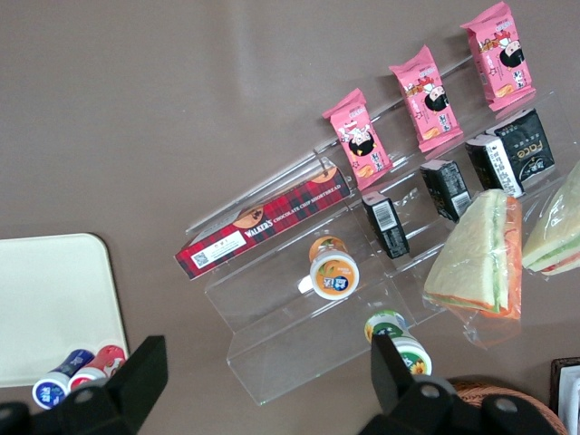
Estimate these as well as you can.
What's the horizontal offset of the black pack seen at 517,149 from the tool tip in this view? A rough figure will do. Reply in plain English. Estimate: 27 cm to the right.
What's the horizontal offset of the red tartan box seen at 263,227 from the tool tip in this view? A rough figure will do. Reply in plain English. Estimate: 3 cm to the left.
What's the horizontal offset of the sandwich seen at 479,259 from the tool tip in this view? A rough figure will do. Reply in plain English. Estimate: 19 cm to the right.
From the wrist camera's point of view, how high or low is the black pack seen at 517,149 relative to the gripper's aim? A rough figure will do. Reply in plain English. I'd say 10 cm up.
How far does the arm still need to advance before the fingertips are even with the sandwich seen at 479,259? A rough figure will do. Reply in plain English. 18 cm or so.
